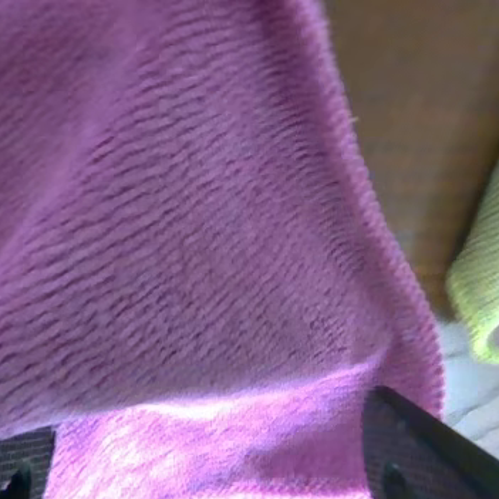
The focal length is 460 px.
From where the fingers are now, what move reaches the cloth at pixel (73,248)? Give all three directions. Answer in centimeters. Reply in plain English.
My fingers reach the cloth at pixel (73,248) once I move 2.3 cm to the left, 3.7 cm up and 0.4 cm forward.

